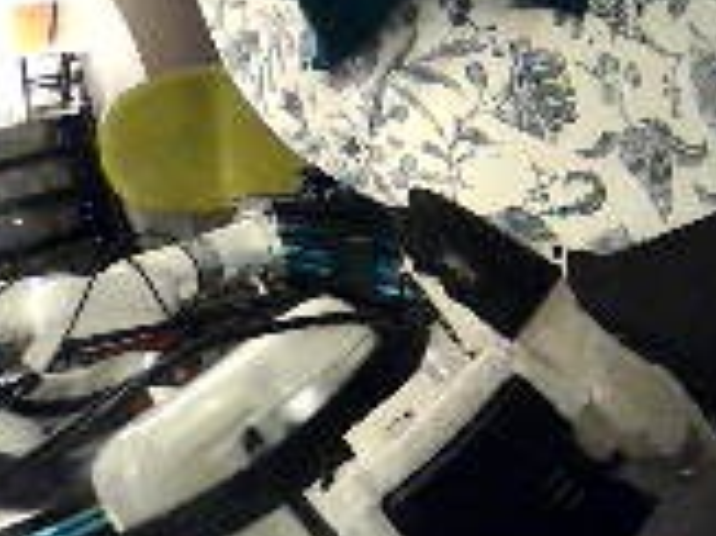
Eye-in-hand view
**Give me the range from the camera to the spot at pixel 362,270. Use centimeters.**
54.9 centimeters

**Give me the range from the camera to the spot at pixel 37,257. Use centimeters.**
233.2 centimeters

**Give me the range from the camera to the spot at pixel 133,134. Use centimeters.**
78.0 centimeters

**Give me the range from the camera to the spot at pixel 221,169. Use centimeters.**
105.8 centimeters

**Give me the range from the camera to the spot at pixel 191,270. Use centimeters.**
50.0 centimeters

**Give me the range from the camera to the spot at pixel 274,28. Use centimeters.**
37.5 centimeters

